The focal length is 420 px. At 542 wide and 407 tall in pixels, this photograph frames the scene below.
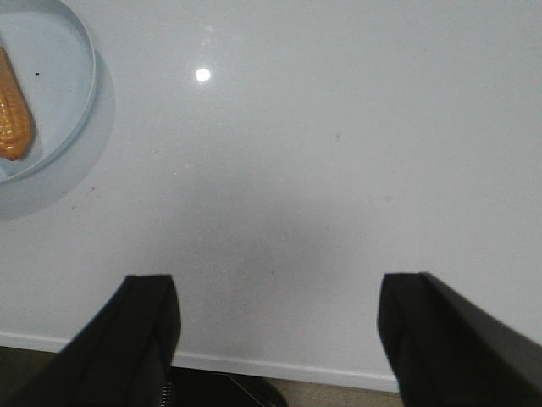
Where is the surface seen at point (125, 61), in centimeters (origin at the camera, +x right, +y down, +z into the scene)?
(-12.4, -11.5, 36.5)

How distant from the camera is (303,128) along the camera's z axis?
34.1cm

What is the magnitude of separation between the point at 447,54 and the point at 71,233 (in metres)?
0.338

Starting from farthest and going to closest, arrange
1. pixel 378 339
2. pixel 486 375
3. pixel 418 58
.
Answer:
pixel 418 58
pixel 378 339
pixel 486 375

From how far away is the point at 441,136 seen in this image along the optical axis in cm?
33.4

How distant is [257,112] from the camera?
346mm

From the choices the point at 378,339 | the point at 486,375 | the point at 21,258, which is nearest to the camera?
the point at 486,375

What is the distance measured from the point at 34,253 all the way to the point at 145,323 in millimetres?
281

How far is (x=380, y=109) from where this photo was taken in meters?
0.342

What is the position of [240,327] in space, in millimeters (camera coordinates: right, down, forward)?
(-20, 97, 303)

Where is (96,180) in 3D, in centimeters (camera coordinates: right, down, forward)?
(-13.8, -1.1, 33.7)

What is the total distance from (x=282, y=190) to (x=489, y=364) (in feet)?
0.845

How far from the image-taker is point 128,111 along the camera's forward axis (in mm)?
352

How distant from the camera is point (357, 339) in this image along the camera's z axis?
29.8 cm

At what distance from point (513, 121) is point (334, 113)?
142 mm

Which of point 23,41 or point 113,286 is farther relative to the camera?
point 23,41

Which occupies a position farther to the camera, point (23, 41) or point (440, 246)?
point (23, 41)

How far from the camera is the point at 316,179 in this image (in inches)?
12.97

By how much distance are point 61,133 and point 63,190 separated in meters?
0.049

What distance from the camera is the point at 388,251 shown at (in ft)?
1.026

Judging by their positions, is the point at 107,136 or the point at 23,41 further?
the point at 23,41

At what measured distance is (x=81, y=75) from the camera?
0.362 meters
